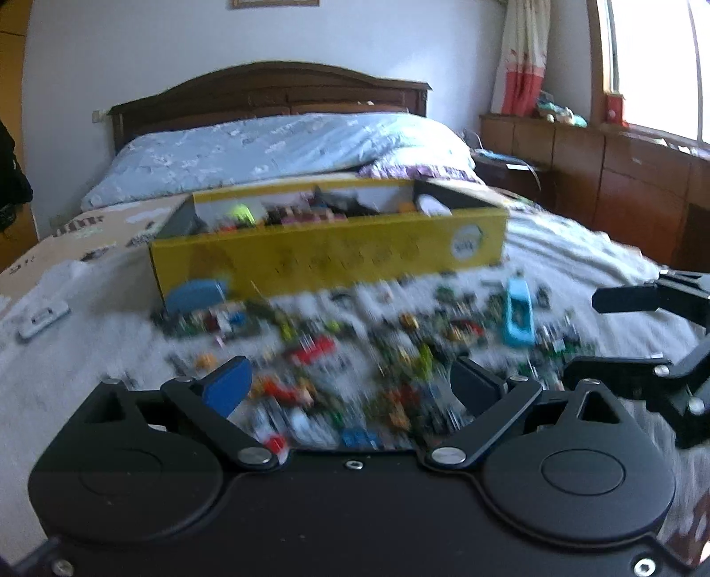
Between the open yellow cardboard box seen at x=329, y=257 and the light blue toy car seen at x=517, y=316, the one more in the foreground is the light blue toy car.
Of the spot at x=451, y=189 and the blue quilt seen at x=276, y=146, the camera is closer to the spot at x=451, y=189.
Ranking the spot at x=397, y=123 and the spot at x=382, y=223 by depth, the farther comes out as the spot at x=397, y=123.
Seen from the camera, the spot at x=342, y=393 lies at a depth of 10.4 in.
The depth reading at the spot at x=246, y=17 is 60.5 in.
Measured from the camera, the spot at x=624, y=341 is 11.7 in away.
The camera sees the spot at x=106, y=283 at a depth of 17.5 in.
